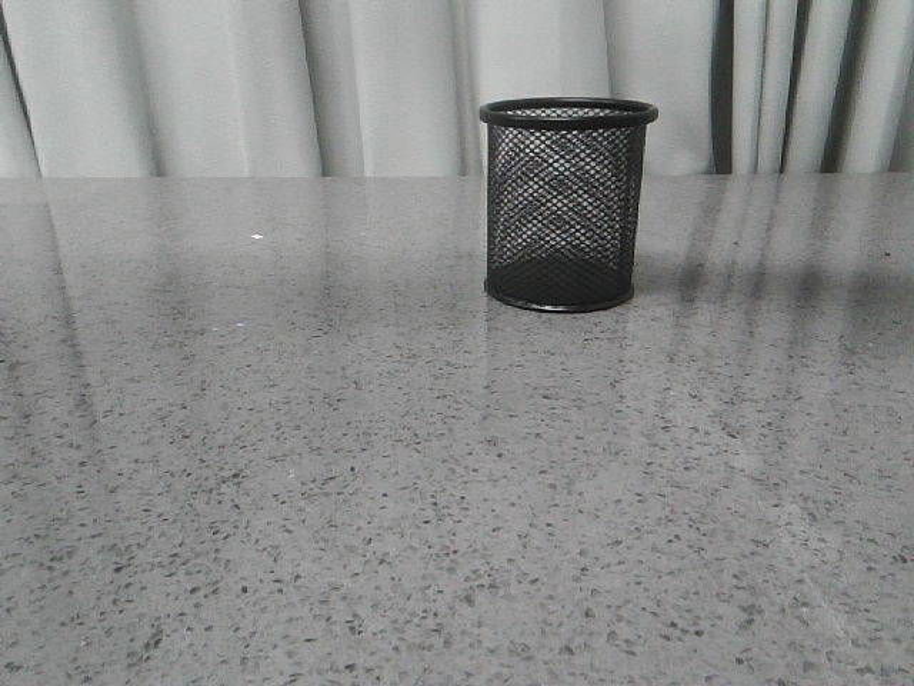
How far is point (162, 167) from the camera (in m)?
0.706
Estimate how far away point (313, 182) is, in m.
0.680
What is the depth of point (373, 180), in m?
0.677
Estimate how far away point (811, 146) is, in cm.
69.0
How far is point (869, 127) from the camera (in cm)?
67.1
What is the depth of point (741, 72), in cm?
65.7
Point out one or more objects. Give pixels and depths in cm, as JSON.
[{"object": "grey pleated curtain", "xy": [90, 89], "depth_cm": 64.1}, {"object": "black wire mesh bucket", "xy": [564, 179], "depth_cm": 33.2}]
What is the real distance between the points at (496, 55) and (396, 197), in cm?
16.0
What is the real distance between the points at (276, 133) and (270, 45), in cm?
7.6
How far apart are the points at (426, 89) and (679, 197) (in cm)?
28.0
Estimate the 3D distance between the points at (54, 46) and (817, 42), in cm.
69.6
